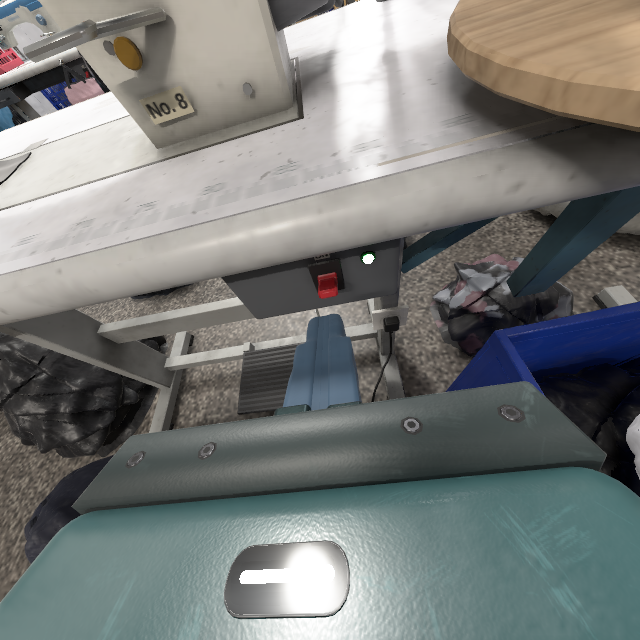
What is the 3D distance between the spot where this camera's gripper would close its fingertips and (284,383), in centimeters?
61.7

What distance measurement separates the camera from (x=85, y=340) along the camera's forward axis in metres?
0.666

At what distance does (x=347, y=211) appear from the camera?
0.423ft

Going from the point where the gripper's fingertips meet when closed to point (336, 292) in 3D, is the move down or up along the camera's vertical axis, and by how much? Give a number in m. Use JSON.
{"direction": "up", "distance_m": 0.029}

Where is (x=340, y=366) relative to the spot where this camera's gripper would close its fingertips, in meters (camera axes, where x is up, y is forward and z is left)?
(-0.013, -0.053, -0.004)

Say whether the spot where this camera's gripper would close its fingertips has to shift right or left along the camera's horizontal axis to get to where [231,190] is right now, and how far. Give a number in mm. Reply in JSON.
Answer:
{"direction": "left", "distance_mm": 60}

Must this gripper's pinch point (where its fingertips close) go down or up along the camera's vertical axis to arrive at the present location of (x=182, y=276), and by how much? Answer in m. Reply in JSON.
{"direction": "up", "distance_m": 0.033}

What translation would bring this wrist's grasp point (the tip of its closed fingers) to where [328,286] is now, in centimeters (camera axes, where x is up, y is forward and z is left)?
(3.5, 6.2, -0.3)

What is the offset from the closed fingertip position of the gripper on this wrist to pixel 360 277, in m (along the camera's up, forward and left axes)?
(0.048, 0.091, -0.036)

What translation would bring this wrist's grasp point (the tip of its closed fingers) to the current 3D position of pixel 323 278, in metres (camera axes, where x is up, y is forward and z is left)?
(0.045, 0.078, 0.002)

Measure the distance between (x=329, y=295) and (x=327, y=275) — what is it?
28 millimetres

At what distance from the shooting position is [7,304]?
166 millimetres

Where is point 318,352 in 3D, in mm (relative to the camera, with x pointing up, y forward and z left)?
(-15, 114, 1)

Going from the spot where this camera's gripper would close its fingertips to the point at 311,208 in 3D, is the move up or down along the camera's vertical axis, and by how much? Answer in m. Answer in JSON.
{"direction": "up", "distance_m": 0.066}

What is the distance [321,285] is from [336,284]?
13 millimetres

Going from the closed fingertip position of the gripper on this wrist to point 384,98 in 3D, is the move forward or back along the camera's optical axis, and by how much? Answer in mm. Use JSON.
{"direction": "forward", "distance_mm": 19}

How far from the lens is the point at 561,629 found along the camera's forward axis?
1.08 inches

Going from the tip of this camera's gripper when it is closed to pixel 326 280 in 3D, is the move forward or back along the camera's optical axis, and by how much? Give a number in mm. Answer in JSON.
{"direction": "forward", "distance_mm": 73}

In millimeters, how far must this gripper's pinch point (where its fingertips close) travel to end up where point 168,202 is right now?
135
